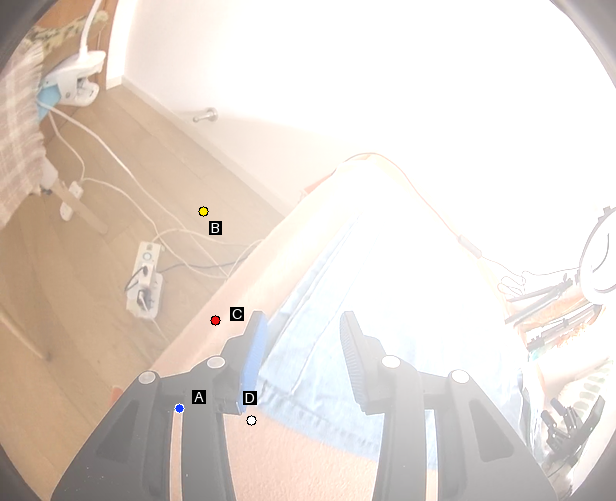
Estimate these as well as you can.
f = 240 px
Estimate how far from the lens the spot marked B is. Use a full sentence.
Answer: The spot marked B is at a depth of 596 millimetres.
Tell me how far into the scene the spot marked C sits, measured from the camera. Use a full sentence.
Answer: The distance between the lens and the spot marked C is 163 millimetres.
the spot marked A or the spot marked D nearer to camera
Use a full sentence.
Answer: Between the spot marked A and the spot marked D, the lens is nearest to the spot marked A.
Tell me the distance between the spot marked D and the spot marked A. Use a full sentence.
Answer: A string stretched from the spot marked D to the spot marked A would measure 93 millimetres.
